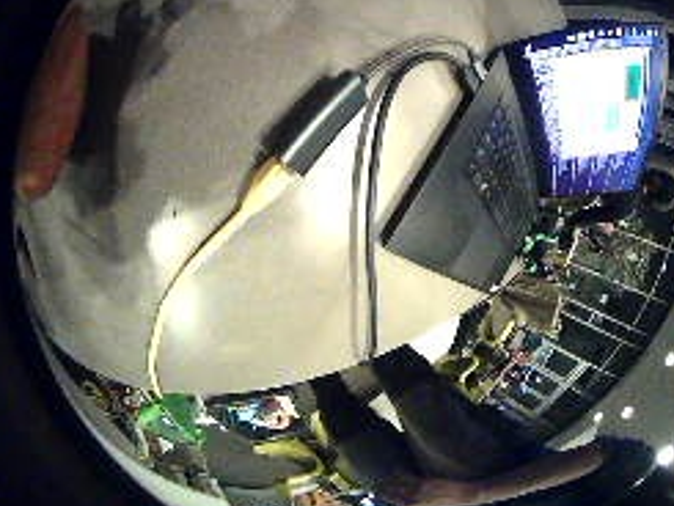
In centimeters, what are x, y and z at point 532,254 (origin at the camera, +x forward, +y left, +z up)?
(34.4, -43.9, -3.2)

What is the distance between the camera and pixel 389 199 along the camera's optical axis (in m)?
0.15

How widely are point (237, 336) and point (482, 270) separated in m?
0.31

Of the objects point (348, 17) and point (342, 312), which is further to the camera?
point (342, 312)

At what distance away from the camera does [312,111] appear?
0.09 metres

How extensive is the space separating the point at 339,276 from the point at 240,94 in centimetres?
13.9

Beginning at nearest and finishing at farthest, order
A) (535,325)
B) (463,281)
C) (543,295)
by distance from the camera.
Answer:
1. (463,281)
2. (543,295)
3. (535,325)

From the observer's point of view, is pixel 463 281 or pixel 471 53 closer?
pixel 471 53

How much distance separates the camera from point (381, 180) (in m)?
0.14

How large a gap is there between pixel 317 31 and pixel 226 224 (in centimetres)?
12.2

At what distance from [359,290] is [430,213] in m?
0.09

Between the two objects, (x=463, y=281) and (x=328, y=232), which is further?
(x=463, y=281)

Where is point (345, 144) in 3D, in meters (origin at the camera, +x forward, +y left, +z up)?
(0.119, -0.003, 0.068)

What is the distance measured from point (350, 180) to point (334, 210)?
0.02m

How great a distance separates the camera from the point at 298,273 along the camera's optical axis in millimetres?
150

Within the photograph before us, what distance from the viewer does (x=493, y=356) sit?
2331 mm

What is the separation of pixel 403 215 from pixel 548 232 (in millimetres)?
457

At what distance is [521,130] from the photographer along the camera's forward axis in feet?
0.54

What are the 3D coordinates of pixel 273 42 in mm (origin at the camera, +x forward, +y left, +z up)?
(73, 43, 106)

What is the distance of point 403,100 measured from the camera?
11.5 centimetres

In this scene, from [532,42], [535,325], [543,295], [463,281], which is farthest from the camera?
[535,325]

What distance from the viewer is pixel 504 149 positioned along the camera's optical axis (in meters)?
0.17

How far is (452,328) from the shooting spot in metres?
1.24
